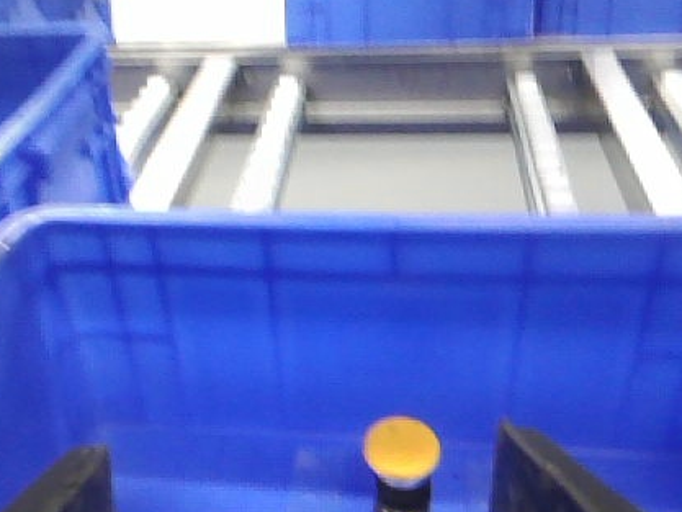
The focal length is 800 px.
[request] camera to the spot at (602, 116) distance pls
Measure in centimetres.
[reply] 104.9
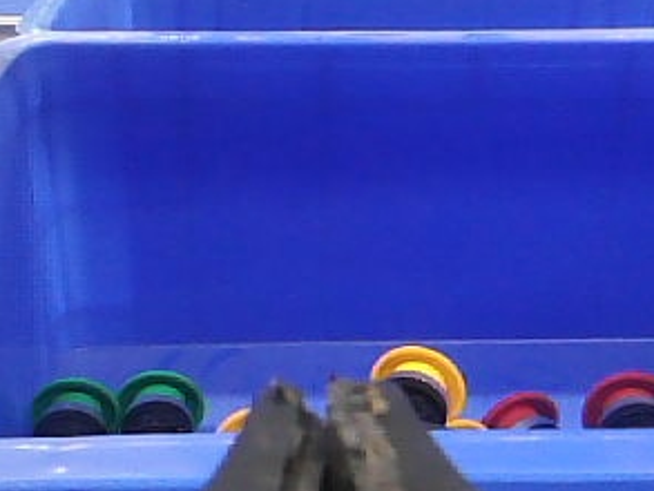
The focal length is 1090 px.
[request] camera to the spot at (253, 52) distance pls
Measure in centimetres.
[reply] 48.9
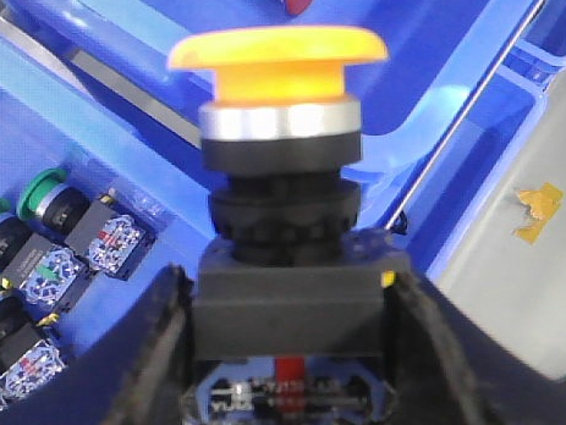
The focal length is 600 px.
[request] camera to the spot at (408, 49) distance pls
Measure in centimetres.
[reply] 40.9
